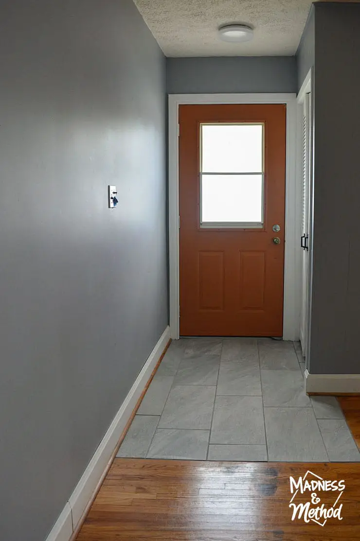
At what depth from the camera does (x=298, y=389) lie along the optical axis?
3.74 metres

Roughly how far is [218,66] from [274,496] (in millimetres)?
3602

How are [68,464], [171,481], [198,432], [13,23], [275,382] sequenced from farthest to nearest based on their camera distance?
[275,382]
[198,432]
[171,481]
[68,464]
[13,23]

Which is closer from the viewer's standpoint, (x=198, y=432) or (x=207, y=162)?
(x=198, y=432)

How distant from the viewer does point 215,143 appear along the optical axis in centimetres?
489

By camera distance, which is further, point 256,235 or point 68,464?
point 256,235

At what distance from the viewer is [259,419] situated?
128 inches

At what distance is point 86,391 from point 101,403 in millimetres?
283

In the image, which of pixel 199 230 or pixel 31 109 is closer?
pixel 31 109

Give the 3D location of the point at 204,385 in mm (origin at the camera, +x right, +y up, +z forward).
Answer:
(164, -785, 3848)

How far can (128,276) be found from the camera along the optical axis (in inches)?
128

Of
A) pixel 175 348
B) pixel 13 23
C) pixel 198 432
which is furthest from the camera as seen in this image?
pixel 175 348

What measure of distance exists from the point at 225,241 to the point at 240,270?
0.29 metres

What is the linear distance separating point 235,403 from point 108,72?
2071 mm

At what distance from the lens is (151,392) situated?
3.72 m

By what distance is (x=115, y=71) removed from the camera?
290cm

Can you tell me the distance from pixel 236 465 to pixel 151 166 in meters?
2.25

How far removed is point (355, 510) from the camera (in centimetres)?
231

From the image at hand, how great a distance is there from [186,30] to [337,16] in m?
1.12

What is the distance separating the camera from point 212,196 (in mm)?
4934

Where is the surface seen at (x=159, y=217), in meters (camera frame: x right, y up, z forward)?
(-0.17, 0.43, 4.53)

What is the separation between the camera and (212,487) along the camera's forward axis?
8.16ft

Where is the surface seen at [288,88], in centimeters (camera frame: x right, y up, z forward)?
(92, 154, 477)
